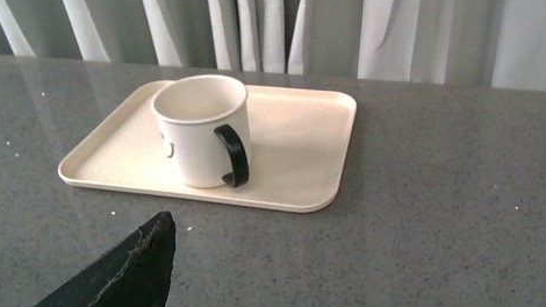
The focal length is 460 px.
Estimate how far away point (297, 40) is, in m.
0.667
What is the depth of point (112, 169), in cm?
50.9
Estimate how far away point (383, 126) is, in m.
0.580
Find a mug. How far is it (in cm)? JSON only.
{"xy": [218, 144], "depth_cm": 43.9}
